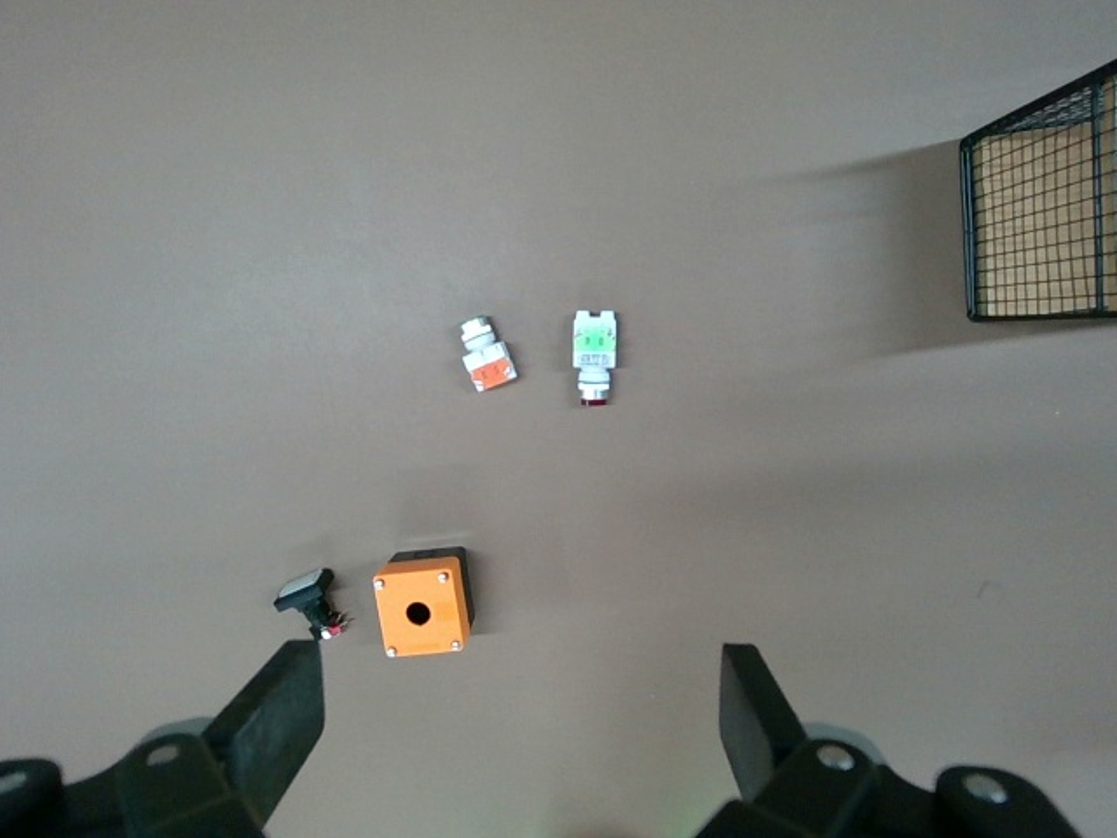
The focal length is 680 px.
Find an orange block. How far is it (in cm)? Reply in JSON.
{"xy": [424, 601], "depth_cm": 59.2}
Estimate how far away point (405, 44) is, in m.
0.583
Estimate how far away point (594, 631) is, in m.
0.654
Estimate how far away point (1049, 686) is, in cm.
64.4
